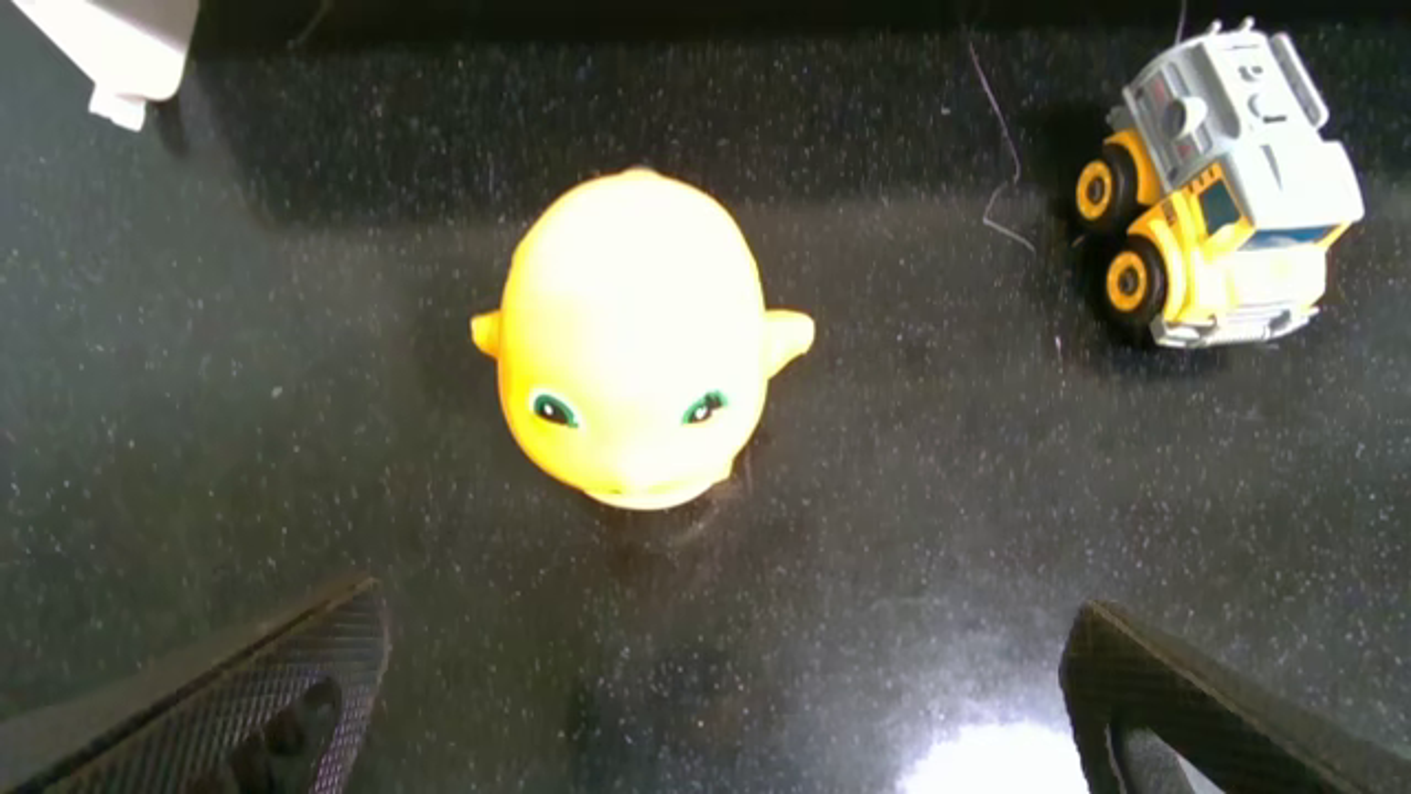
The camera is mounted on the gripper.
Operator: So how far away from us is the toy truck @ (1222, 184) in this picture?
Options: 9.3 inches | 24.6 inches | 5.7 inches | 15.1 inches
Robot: 9.3 inches
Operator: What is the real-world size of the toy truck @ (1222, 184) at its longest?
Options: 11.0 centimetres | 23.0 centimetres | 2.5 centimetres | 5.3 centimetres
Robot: 11.0 centimetres
